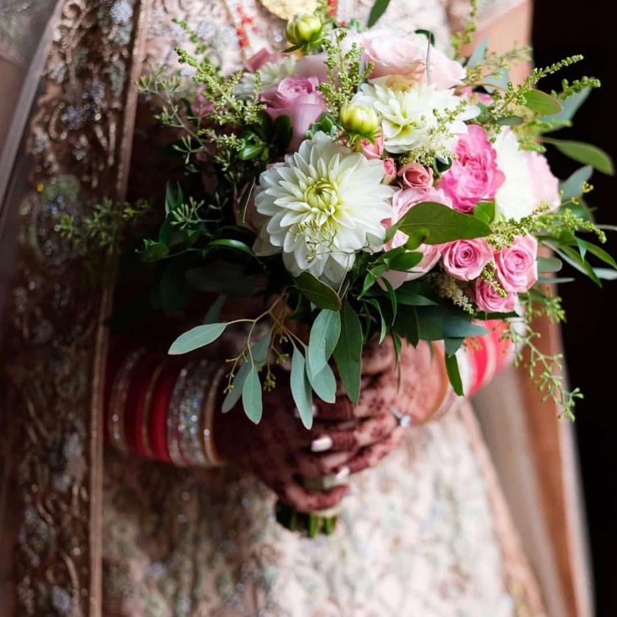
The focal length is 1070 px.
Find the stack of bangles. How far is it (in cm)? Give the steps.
Position in the image: (162, 406)
Edges: (108, 360), (223, 461)
Size in the image = √((223 - 108)² + (461 - 360)²) = 153 px
Actual size ≈ 10.9 cm
Depth = focal length · actual size / size in the image = 1070 · 10.9 / 153 = 76.2 cm
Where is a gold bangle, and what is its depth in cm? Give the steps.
Position in the image: (210, 423)
Edges: (208, 466), (218, 369)
Size in the image = √((218 - 208)² + (466 - 369)²) = 98 px
Actual size ≈ 6.9 cm
Depth = focal length · actual size / size in the image = 1070 · 6.9 / 98 = 75.3 cm
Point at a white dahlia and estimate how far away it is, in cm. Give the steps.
Position in the image: (322, 208)
Edges: (282, 260), (364, 156)
Size in the image = √((364 - 282)² + (260 - 156)²) = 132 px
Actual size ≈ 7.4 cm
Depth = focal length · actual size / size in the image = 1070 · 7.4 / 132 = 60.0 cm
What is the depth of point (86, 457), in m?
0.743
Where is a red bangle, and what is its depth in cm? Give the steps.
Position in the image: (137, 403)
Edges: (130, 451), (146, 356)
Size in the image = √((146 - 130)² + (451 - 356)²) = 96 px
Actual size ≈ 6.9 cm
Depth = focal length · actual size / size in the image = 1070 · 6.9 / 96 = 76.9 cm
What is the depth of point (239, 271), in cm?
66.9
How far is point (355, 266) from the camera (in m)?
0.620
